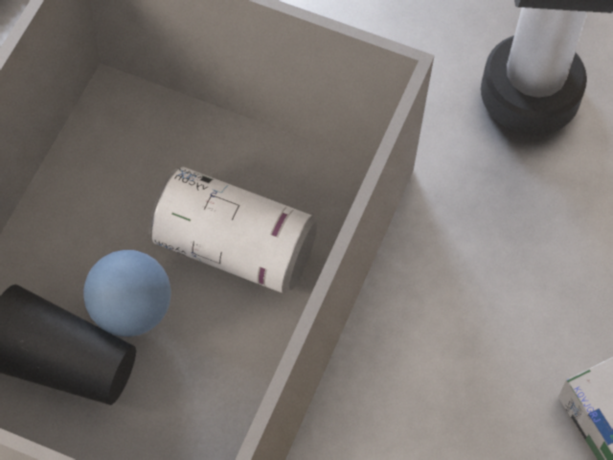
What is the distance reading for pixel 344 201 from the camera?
1.26 meters

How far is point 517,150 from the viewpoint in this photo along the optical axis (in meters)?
1.29

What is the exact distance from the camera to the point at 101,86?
4.282ft

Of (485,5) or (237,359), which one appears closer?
(237,359)

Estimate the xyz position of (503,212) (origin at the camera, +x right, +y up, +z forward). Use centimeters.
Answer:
(16.5, 1.5, 126.1)

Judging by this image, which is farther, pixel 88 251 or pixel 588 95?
pixel 588 95

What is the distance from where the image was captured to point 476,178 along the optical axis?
1276 mm

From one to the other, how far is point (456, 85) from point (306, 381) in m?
0.35

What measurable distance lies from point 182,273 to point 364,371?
0.17 meters

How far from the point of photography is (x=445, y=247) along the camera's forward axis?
48.96 inches

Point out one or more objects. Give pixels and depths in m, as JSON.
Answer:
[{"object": "cup", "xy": [60, 348], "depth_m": 1.120}]

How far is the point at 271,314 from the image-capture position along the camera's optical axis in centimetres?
120.7

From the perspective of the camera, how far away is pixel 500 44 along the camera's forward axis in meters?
1.30

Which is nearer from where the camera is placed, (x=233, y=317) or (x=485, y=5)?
(x=233, y=317)

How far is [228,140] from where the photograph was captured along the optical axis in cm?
128.3

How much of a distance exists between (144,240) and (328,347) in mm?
190

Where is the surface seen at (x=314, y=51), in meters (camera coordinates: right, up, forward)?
(0.006, 0.139, 1.170)

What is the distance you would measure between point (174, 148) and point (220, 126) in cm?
4.4
